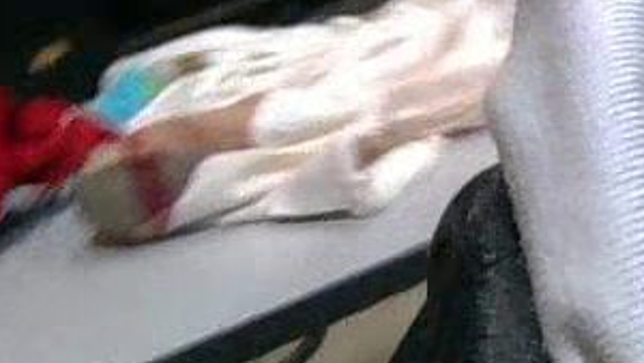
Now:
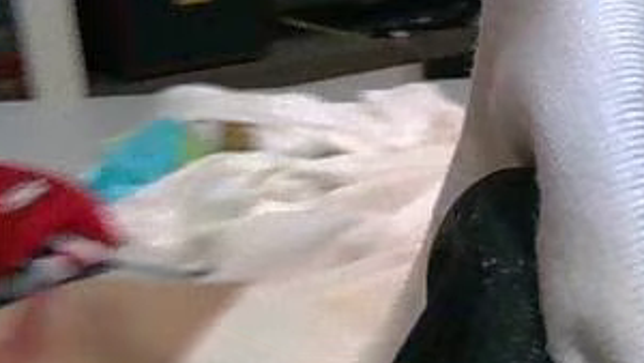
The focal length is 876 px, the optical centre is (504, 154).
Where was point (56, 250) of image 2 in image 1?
[101, 150]
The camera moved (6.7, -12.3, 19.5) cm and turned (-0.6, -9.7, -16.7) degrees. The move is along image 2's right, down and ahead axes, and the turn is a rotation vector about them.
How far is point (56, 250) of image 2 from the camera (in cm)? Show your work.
Same point in image 1: (101, 150)
Lens distortion: small
Corrected for the turn = (101, 150) rotated by (0.6, 9.7, 16.7) degrees = (285, 53)
Disparity in x = 285 - 56 = 229 px
Pixels from centre = 285 - 504 = -219 px
Depth = (focal length · move right - pixels from centre · move ahead) / disparity = (876 · 6.7 - (-219) · 19.5) / 229 = (5869.2 - (-4270.5)) / 229 = 10139.7 / 229 = 44.3 cm
